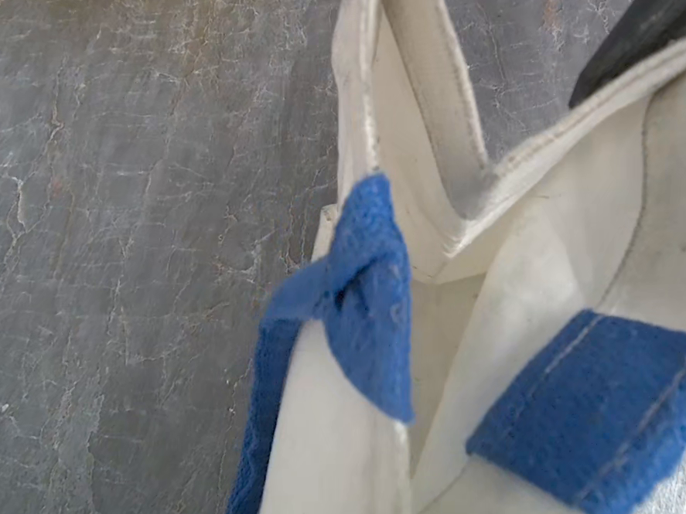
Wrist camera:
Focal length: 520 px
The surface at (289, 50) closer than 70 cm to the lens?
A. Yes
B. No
A
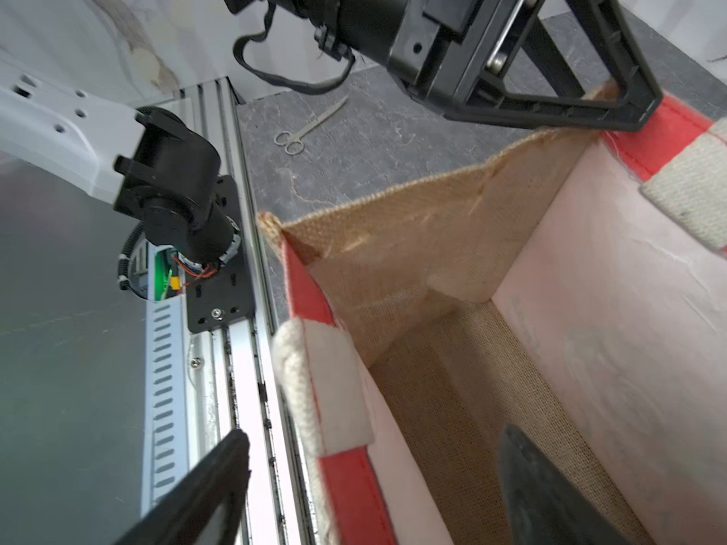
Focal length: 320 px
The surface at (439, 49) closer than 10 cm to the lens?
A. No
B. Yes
A
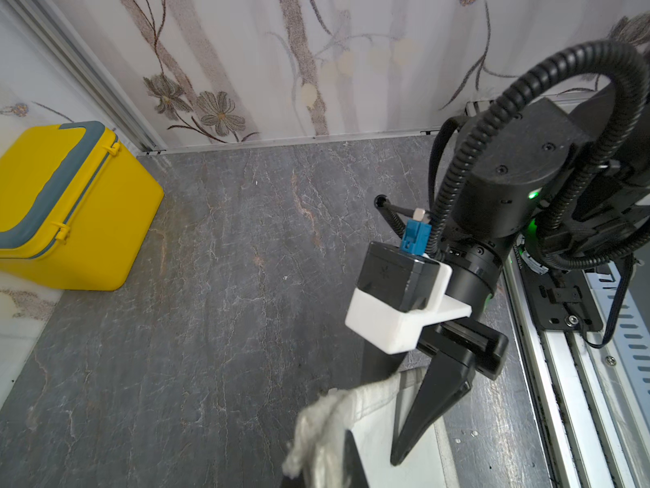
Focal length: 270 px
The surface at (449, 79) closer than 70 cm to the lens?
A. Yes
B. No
A
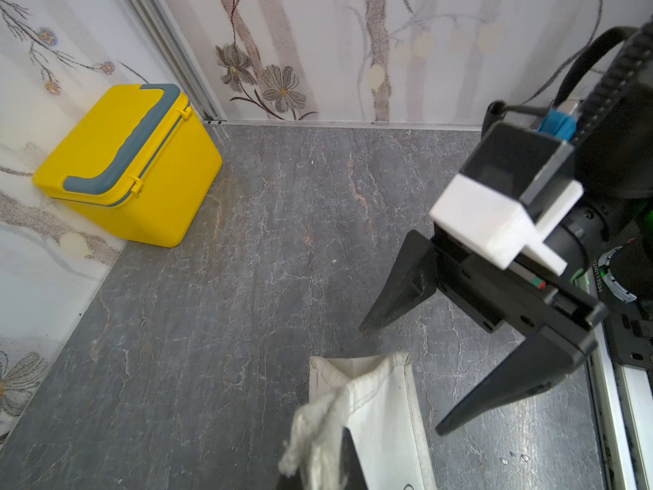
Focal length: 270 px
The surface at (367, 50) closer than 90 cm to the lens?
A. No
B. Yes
B
